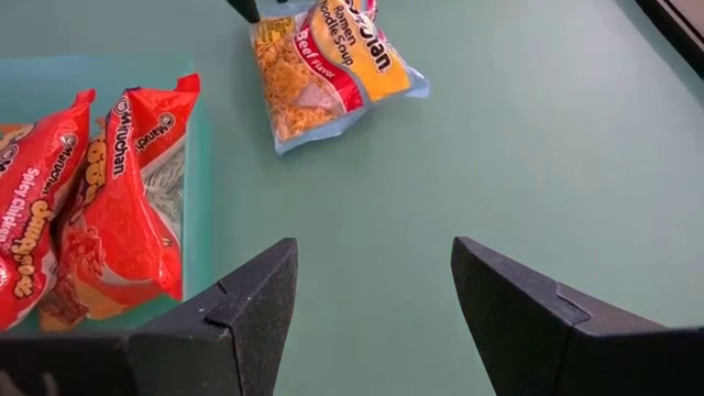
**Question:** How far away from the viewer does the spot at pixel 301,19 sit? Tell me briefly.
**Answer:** Maybe 275mm.

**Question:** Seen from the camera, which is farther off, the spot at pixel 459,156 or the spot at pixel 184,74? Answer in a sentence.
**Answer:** It's the spot at pixel 459,156.

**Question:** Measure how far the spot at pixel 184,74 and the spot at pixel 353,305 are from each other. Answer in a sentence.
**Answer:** It comes to 191mm.

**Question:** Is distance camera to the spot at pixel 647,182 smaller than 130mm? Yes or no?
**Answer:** No

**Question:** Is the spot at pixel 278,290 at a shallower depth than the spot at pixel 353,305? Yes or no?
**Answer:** Yes

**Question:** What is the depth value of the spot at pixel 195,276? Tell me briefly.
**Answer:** 233mm.

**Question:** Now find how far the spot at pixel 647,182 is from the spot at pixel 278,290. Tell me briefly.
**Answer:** Straight line: 332mm.

